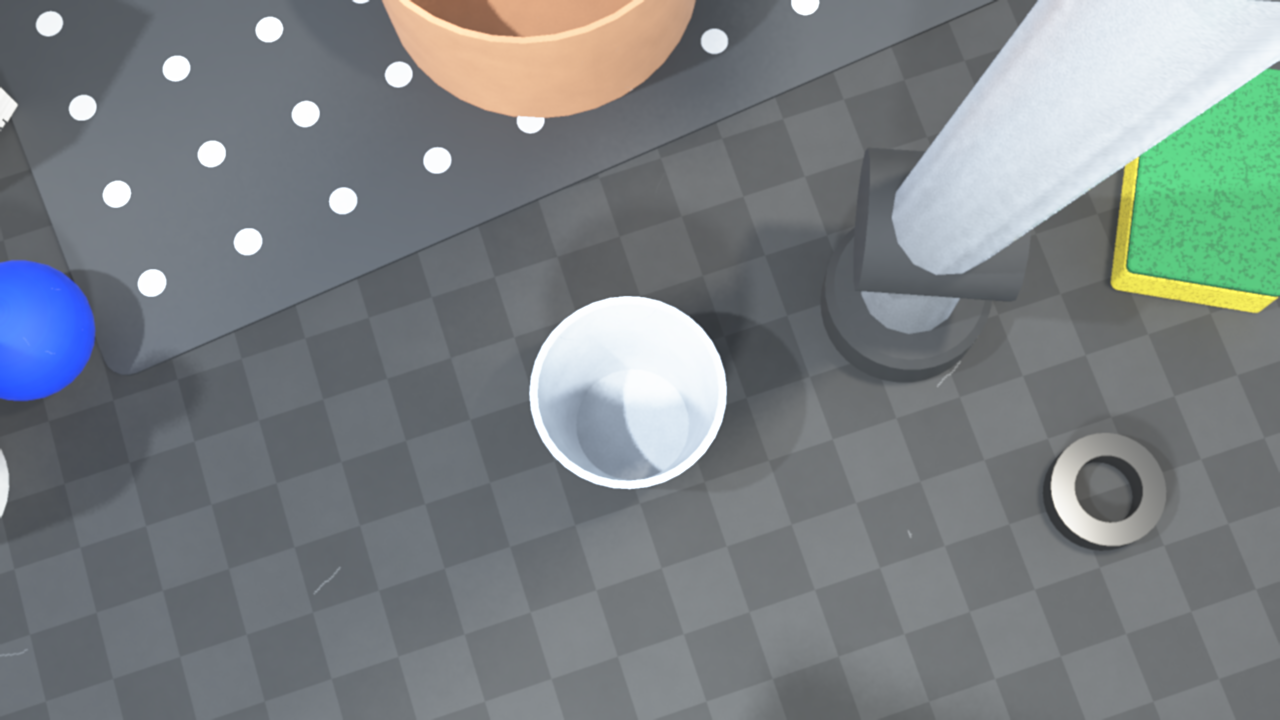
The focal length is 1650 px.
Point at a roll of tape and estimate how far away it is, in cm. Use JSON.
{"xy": [1134, 471], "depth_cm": 77.7}
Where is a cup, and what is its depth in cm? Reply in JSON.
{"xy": [628, 392], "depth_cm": 80.4}
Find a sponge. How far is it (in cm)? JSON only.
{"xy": [1208, 206], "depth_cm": 78.8}
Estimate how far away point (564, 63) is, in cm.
77.5
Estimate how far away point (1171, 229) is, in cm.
78.6
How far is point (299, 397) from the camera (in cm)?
81.1
